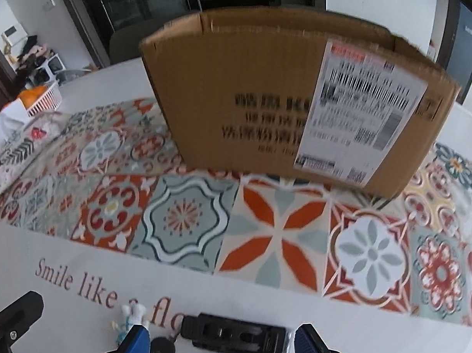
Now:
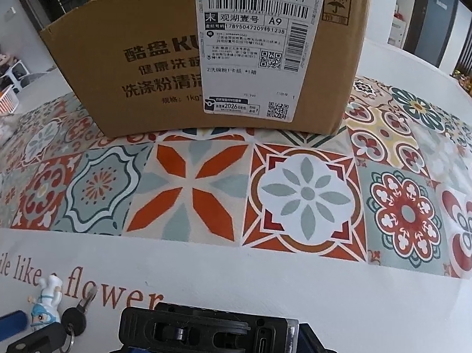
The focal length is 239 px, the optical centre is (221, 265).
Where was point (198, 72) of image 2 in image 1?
[301, 132]
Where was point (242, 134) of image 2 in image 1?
[321, 190]
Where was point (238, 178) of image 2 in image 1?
[320, 234]
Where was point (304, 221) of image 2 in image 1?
[368, 278]
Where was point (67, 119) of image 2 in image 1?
[130, 133]
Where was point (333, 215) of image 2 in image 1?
[389, 275]
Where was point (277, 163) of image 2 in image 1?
[350, 223]
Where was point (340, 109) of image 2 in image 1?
[405, 182]
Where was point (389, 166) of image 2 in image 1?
[432, 230]
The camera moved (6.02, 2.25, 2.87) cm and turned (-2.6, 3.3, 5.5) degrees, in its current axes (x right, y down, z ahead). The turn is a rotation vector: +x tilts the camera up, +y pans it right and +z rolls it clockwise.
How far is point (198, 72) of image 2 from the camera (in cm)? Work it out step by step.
Match in image 1: (301, 132)
Lens distortion: too large to triangulate
Estimated depth ~ 13.2 cm
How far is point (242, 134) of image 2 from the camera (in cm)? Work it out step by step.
Match in image 1: (321, 190)
Lens distortion: too large to triangulate
Estimated depth ~ 19.0 cm
